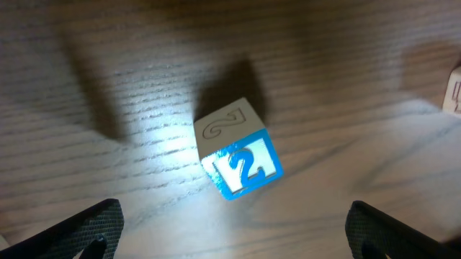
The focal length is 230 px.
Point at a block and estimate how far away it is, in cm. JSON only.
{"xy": [238, 155], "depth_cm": 9.4}
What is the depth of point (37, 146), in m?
0.106
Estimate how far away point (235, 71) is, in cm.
10.9
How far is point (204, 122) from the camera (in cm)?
11.1
